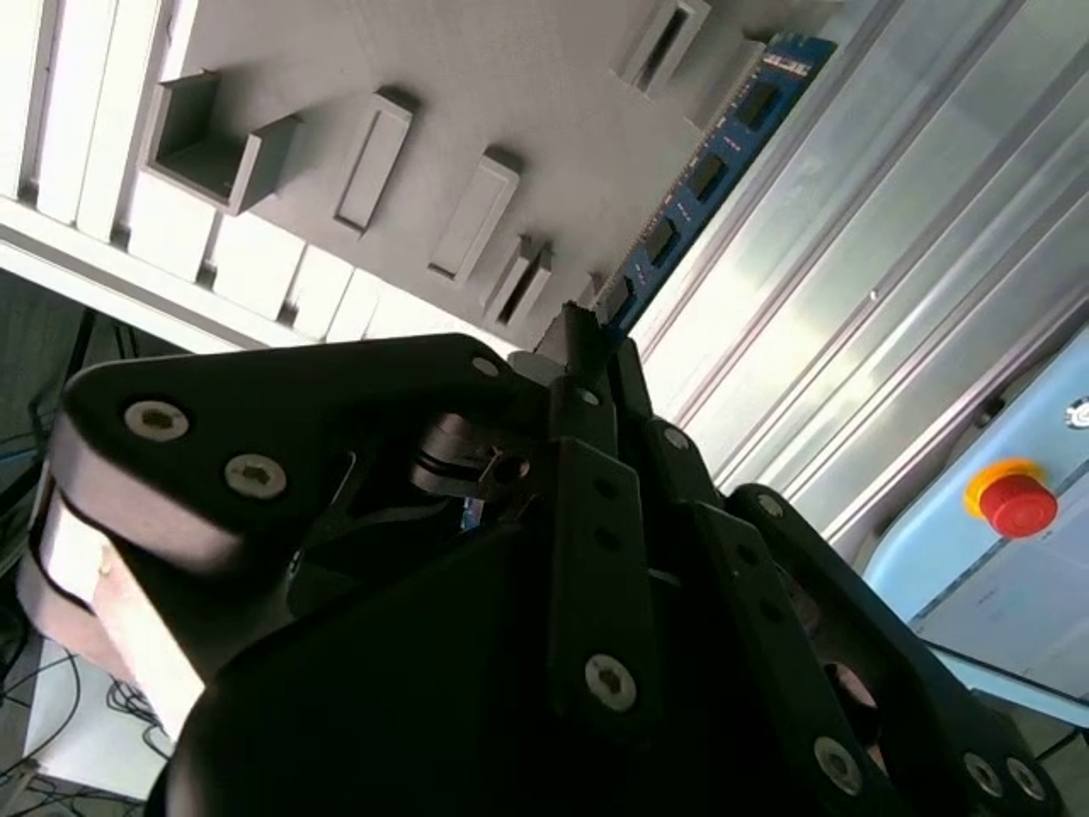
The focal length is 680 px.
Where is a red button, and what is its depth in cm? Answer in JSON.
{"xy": [1018, 506], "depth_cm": 30.5}
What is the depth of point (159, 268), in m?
0.312
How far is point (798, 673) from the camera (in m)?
0.079
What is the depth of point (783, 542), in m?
0.117
